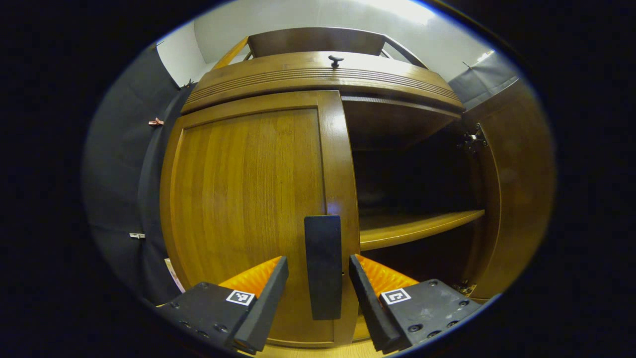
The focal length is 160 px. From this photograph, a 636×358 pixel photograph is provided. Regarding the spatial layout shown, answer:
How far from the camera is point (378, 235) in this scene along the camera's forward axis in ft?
0.61

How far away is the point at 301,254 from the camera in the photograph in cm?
15.3

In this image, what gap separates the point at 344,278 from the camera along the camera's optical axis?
136 millimetres

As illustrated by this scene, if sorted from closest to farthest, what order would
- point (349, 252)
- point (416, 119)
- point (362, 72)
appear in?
point (349, 252) < point (362, 72) < point (416, 119)

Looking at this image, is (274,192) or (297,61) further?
(297,61)

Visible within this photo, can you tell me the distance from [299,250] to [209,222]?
11.5 centimetres

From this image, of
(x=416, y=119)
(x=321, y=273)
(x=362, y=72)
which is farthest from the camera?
(x=416, y=119)

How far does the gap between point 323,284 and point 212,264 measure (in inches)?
5.68

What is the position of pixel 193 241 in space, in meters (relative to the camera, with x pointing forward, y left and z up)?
(0.147, 0.163, -0.090)

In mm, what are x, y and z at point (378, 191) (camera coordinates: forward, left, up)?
(503, -206, -40)

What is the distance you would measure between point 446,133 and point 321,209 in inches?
13.81

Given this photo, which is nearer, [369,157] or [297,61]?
[297,61]

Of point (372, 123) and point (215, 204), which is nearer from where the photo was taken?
point (215, 204)

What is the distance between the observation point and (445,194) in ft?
0.95

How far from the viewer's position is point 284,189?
16.5 centimetres

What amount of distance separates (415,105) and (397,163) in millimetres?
338

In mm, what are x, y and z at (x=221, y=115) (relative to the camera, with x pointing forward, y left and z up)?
(177, 135, 105)

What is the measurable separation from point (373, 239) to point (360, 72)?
284 millimetres

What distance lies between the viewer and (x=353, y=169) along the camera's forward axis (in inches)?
6.62

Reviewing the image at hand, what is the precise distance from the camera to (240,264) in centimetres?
14.8

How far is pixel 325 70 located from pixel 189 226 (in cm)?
33.1

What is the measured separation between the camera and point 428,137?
0.34 meters

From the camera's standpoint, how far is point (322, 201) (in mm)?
164
